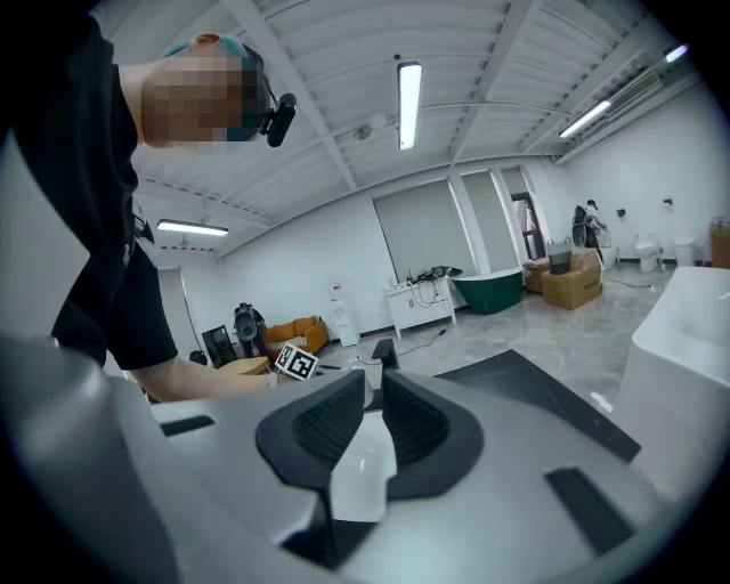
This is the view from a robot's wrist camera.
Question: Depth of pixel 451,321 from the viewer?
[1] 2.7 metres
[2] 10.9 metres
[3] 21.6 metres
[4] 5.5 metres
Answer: [1] 2.7 metres

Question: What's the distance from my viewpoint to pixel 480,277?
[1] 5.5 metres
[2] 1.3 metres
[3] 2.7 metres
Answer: [3] 2.7 metres

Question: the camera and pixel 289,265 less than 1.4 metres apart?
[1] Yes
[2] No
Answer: [2] No

